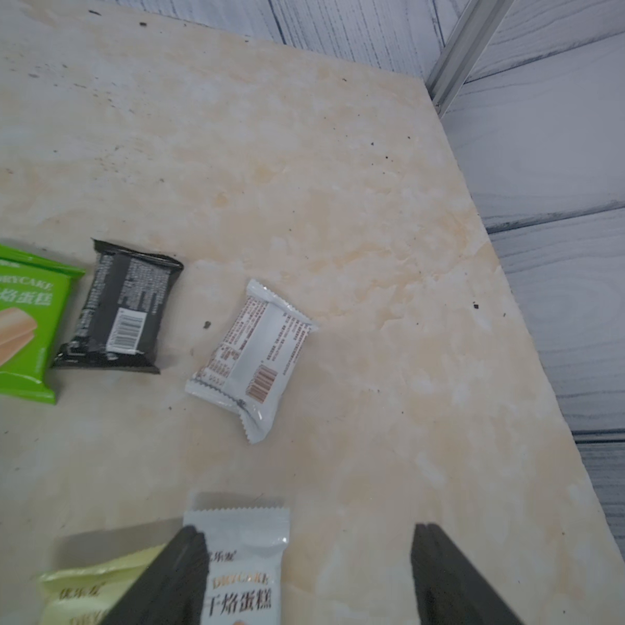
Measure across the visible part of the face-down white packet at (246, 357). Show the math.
Real size ≈ 4.5 cm
Opposite edges: (221, 341), (287, 382)
Apparent size = √((287 - 221)² + (382 - 341)²) = 78 px
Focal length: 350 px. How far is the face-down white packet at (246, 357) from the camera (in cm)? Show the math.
Depth = focal length · real size / apparent size = 350 · 4.5 / 78 = 20.2 cm
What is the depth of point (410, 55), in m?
0.42
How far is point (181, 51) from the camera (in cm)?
32.3
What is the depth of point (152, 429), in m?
0.19
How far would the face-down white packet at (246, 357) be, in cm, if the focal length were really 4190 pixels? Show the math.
Depth = focal length · real size / apparent size = 4190 · 4.5 / 78 = 241.7 cm
